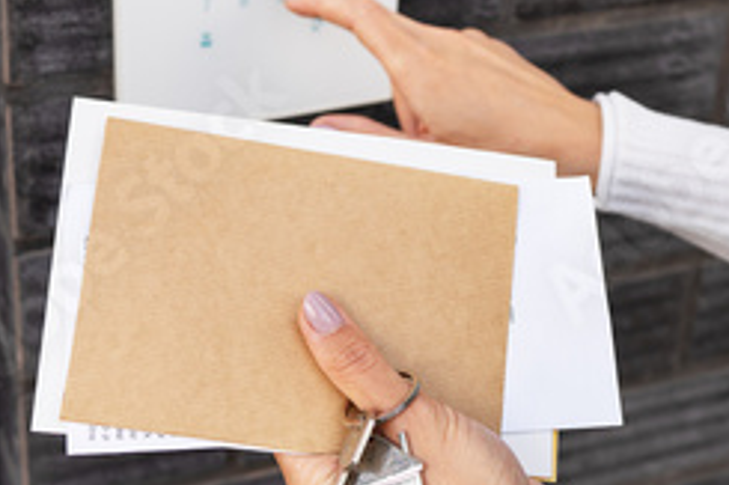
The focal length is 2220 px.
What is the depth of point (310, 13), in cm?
98.8
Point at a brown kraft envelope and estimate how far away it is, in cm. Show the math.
Position in the image: (254, 275)
Edge pixels: (81, 293), (510, 275)
Size in the image = √((510 − 81)² + (293 − 275)²) = 429 px
Physical size ≈ 16.7 cm
Depth = focal length × physical size / size in the image = 2220 × 16.7 / 429 = 86.4 cm
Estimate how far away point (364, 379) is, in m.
0.83
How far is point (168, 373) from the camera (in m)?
0.85
